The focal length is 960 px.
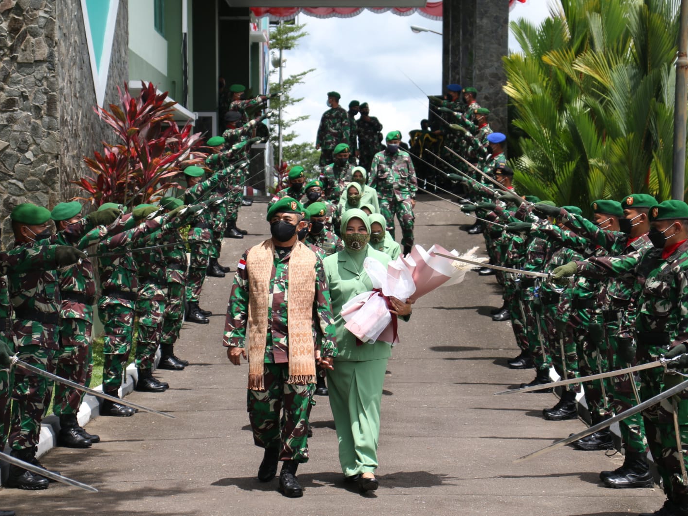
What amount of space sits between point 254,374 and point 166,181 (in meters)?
7.24

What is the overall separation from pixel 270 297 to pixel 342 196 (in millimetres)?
7716

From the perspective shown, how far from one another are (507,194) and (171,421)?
3.97 m

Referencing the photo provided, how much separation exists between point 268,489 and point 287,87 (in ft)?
140

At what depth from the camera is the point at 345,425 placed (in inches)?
282

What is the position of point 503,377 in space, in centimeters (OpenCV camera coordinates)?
(202, 151, 1216)

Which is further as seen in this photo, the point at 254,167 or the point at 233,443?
the point at 254,167

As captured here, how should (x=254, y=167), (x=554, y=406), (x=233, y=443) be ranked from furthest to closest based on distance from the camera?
(x=254, y=167) > (x=554, y=406) > (x=233, y=443)

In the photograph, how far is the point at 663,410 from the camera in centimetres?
624

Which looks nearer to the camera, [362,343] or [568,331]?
[362,343]

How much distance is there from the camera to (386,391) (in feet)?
36.8

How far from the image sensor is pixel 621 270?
7.25 meters

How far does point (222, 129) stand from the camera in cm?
2484

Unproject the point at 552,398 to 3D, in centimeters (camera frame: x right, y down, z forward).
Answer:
(240, 161, 1106)

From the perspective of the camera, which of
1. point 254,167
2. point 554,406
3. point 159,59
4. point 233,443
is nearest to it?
point 233,443

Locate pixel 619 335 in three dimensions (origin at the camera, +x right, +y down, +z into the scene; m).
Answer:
(2.16, 0.61, 7.57)

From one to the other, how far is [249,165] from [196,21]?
18.3ft

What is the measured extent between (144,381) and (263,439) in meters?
4.38

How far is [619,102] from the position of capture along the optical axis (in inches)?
512

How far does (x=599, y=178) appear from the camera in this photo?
13.3m

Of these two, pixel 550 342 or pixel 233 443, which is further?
pixel 550 342

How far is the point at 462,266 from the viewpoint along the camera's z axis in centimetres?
741

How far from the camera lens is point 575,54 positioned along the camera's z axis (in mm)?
16684
